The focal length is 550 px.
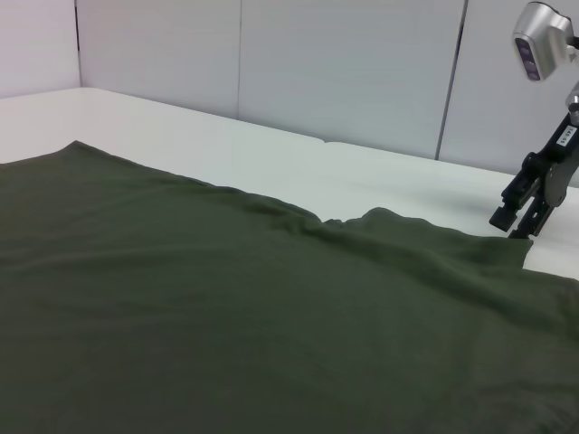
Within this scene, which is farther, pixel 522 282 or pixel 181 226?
pixel 181 226

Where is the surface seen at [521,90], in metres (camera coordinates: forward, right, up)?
(0.794, 0.340, 0.186)

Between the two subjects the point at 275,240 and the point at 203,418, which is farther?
the point at 275,240

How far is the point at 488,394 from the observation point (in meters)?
0.36

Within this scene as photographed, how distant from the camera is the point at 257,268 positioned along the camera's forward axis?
1.633ft

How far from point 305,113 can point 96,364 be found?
0.69 meters

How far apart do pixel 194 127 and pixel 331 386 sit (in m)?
0.68

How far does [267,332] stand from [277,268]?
99mm

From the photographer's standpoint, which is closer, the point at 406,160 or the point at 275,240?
the point at 275,240

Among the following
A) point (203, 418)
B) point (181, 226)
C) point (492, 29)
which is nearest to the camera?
point (203, 418)

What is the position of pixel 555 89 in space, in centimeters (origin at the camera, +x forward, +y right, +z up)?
(77.6, 37.9, 18.4)

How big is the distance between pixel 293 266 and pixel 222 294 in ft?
0.27

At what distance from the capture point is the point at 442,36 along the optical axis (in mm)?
818

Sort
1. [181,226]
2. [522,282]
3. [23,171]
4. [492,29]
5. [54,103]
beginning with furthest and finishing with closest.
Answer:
[54,103], [492,29], [23,171], [181,226], [522,282]

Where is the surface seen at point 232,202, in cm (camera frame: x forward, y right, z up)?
(64.1, -6.0, 2.2)

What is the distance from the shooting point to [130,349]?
379 millimetres

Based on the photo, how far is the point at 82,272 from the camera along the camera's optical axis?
46.9 cm

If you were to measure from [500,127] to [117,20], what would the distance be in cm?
73.2

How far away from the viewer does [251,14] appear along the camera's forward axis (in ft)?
3.11

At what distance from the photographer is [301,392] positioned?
350 millimetres

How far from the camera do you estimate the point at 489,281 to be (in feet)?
1.62

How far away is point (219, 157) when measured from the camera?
804mm

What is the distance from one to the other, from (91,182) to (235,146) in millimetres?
267
